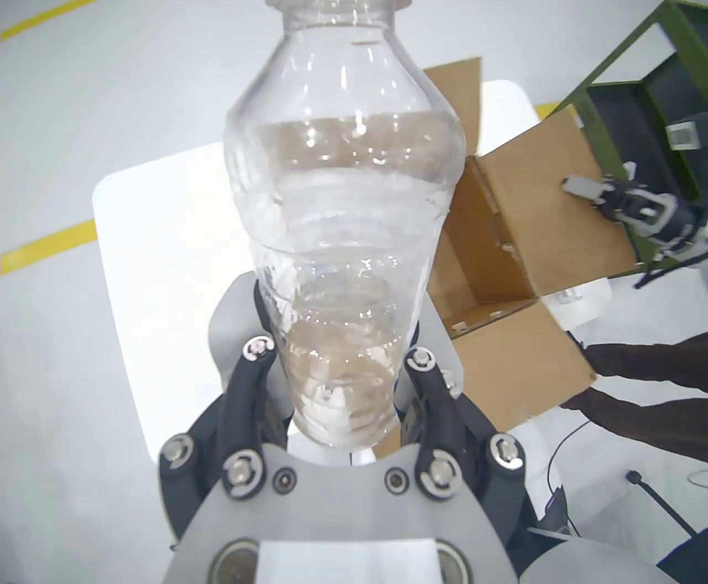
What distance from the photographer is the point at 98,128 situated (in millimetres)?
1120

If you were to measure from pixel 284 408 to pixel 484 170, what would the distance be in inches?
17.07

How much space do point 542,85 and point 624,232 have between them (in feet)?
5.458

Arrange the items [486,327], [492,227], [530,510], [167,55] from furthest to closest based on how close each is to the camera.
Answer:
[167,55] > [530,510] > [492,227] > [486,327]

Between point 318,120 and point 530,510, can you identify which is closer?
point 318,120

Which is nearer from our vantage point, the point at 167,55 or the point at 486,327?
the point at 486,327

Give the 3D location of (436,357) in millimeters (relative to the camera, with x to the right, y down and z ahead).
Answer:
(34, 23, 97)

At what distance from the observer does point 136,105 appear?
1145mm

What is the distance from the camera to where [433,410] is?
0.075 m

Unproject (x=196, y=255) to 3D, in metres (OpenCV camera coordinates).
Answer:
(-0.281, -0.075, 0.499)

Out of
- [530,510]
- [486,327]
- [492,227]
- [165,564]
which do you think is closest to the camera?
[486,327]

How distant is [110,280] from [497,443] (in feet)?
2.082

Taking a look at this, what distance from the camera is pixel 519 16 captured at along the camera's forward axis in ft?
4.666

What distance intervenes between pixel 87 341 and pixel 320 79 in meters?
1.459

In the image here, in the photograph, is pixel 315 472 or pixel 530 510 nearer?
pixel 315 472

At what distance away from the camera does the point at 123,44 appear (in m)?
1.187

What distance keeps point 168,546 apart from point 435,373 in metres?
1.502

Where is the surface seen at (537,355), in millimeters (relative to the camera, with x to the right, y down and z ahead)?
(247, 78, 329)

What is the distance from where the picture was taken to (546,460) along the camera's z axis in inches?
30.31

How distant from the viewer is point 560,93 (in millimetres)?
1357

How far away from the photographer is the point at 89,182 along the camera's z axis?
3.564 feet

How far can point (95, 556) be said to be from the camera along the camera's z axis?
926 mm

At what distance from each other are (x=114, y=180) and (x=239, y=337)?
2.079 feet
